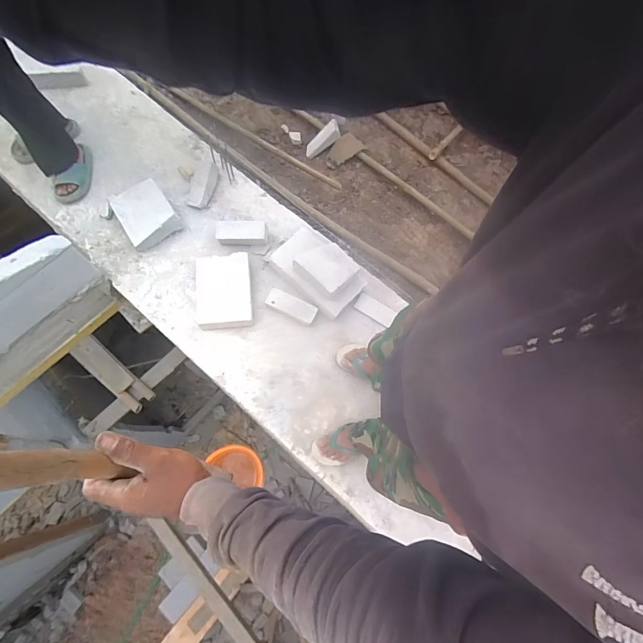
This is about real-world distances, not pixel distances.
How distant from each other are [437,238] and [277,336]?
1418 millimetres

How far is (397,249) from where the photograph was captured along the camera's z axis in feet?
7.41

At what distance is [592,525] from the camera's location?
180 mm

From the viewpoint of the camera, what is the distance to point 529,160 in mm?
221

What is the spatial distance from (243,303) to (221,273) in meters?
0.16

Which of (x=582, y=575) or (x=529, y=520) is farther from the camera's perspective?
(x=529, y=520)

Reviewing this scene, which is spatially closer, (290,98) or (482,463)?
(290,98)

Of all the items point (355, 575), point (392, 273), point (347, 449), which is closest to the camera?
point (355, 575)

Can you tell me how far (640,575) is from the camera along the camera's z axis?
0.16m

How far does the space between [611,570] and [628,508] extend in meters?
0.03

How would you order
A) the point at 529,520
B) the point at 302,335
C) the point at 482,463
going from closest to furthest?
the point at 529,520, the point at 482,463, the point at 302,335

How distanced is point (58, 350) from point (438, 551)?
173.6 centimetres

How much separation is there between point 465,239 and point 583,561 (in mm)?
2482

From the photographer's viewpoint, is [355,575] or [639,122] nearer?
[639,122]

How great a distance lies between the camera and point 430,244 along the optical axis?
7.663 ft

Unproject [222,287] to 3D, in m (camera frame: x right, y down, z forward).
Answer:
(-0.388, -0.133, 1.443)

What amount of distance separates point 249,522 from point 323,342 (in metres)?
1.11

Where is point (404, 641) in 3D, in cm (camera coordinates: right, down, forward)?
(5.9, 22.6, 26.0)

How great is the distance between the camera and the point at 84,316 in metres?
1.55

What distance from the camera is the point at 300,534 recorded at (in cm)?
35.7

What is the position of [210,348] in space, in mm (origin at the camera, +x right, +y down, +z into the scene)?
(-434, 107, 1437)

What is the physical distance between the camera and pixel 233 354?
1413 millimetres

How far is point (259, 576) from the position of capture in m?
0.34
